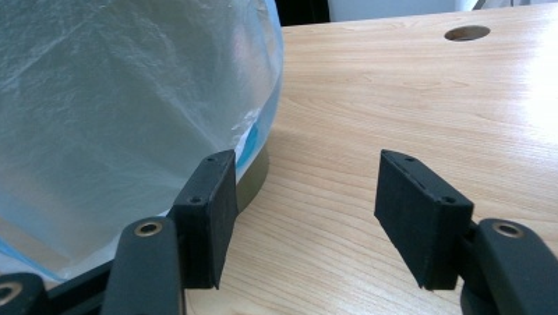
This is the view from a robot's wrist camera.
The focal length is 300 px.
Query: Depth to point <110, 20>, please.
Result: 5.5 inches
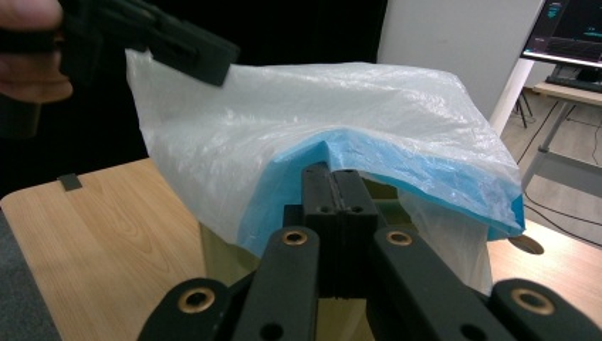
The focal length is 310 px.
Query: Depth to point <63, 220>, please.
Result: 15.1 inches
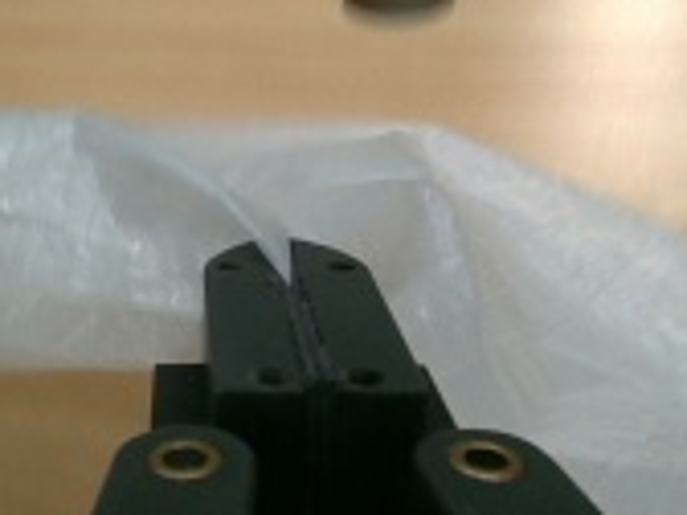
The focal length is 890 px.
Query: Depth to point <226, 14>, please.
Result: 15.5 inches
